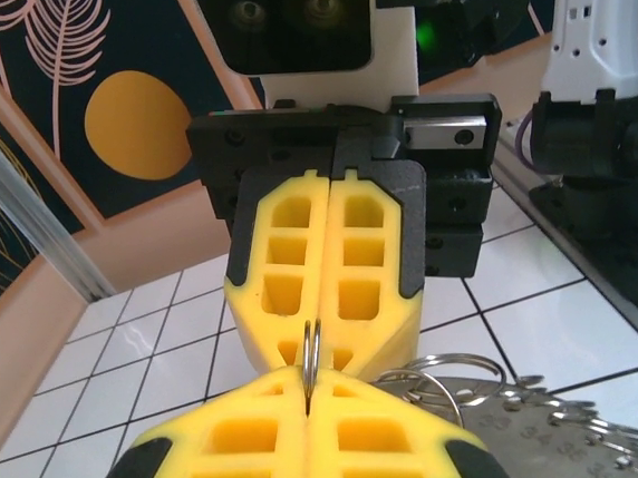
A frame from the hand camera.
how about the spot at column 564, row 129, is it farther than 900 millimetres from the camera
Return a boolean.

false

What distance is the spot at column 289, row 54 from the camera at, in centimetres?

12.1 centimetres

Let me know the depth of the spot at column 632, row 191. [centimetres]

39.6 centimetres

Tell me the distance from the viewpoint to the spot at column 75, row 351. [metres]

0.659 metres

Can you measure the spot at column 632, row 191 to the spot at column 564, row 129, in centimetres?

8.9 centimetres

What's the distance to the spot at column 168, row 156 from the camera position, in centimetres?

72.4 centimetres

